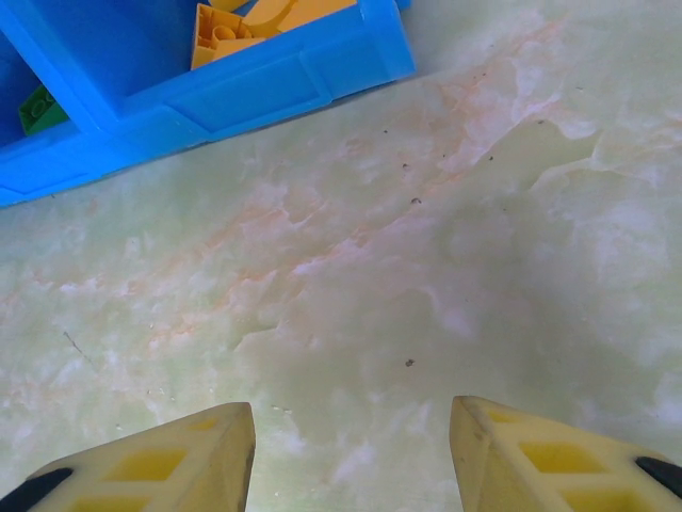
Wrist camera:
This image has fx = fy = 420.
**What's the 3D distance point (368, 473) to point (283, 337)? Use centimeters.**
Roughly 7.0 centimeters.

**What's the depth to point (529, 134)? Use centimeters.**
It's about 17.7 centimeters away.

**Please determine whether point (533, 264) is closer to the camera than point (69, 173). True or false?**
True.

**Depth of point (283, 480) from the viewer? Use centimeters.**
The depth is 18.0 centimeters.

